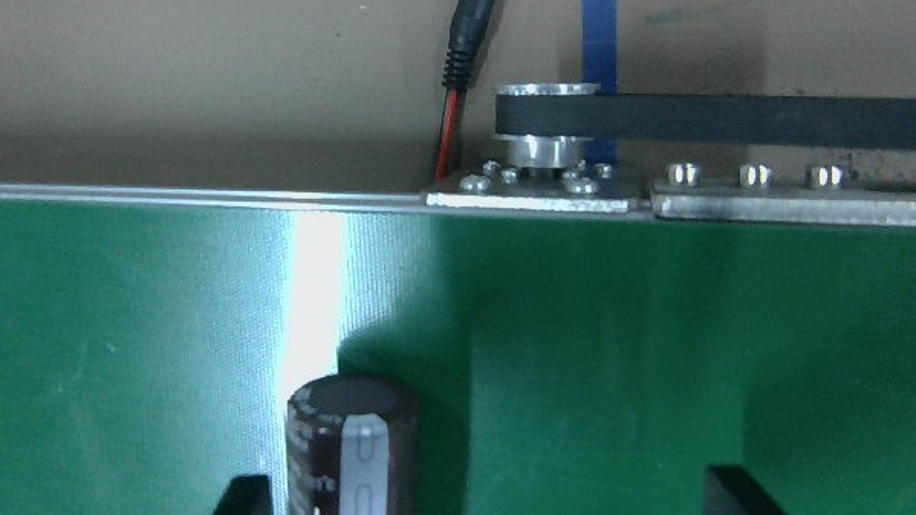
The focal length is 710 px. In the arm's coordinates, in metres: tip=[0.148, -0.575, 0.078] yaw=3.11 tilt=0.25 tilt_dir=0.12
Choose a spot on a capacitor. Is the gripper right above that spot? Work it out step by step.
Capacitor: pixel (354, 425)
Where the gripper would land: (491, 462)
Gap right in the image ≈ -0.026 m
Gap up in the image ≈ 0.017 m
Image right, in the arm's axes = (cos(yaw), sin(yaw)) = (cos(3.11), sin(3.11)) = (-1.000, 0.032)
Image up, in the arm's axes = (-sin(yaw), cos(yaw)) = (-0.032, -1.000)
Move = gap right × image right + gap up × image up = -0.026 × (-1.000, 0.032) + 0.017 × (-0.032, -1.000) = (0.025, -0.018) m
Goal = tip + move = (0.148, -0.575) + (0.025, -0.018) = (0.173, -0.593) m
Length of the move = √(0.025² + (-0.018)²) = 0.031 m
Lined up (within 0.02 m)? 0.031 ≥ 0.02, so no
